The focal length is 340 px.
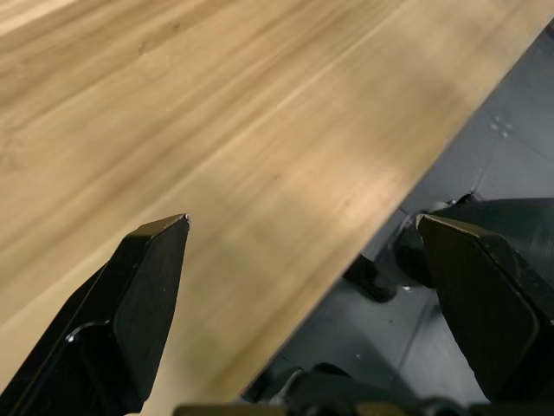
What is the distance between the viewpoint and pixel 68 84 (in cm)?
19.1

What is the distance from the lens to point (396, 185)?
0.21 meters

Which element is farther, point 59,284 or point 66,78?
point 66,78

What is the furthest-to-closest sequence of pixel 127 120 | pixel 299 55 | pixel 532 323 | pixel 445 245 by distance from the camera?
1. pixel 299 55
2. pixel 127 120
3. pixel 445 245
4. pixel 532 323

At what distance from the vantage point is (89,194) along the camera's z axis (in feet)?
0.56

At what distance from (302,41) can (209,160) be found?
0.12 m

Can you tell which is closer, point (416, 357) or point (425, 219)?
point (425, 219)

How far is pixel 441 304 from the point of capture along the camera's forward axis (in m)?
0.09

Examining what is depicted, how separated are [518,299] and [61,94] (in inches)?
8.74

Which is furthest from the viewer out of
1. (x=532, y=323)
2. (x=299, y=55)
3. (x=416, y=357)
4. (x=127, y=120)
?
(x=416, y=357)

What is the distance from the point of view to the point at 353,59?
242 millimetres

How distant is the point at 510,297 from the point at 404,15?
0.27 meters

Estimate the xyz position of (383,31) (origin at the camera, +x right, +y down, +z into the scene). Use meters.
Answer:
(0.082, -0.136, 0.259)

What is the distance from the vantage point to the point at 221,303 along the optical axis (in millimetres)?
164

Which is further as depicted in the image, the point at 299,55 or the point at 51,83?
the point at 299,55

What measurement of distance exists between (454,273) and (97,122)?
18.5cm

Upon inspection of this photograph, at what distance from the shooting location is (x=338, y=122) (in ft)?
0.72

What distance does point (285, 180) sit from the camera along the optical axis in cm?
19.5

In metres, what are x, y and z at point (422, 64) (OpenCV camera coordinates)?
(0.111, -0.110, 0.257)

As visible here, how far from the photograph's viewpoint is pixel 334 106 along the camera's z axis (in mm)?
223

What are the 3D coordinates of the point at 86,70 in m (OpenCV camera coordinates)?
(-0.109, -0.080, 0.196)

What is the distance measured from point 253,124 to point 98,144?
0.09 meters

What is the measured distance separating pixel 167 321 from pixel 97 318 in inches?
1.15
